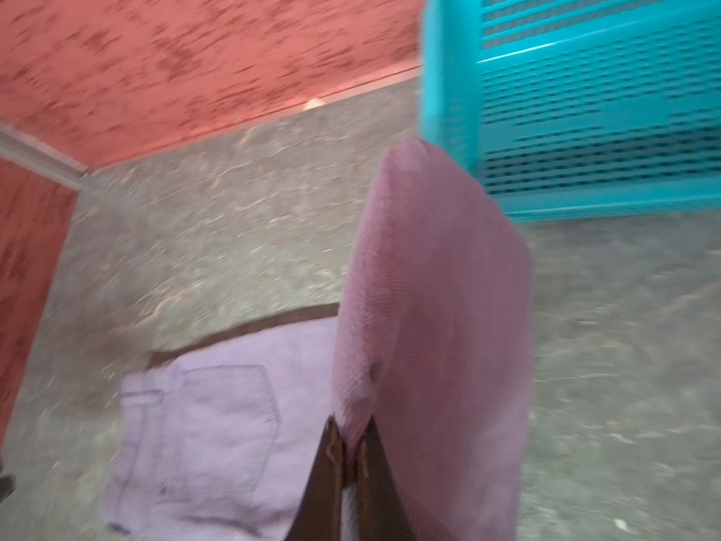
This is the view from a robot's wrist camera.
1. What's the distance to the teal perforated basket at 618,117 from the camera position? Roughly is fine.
roughly 12 in
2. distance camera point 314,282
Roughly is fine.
roughly 15 in
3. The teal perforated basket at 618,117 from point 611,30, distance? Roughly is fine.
roughly 4 in
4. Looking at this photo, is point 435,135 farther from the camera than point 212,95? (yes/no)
no
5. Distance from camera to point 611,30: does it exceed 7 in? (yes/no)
yes
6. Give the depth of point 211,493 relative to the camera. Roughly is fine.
roughly 13 in
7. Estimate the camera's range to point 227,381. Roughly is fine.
roughly 15 in
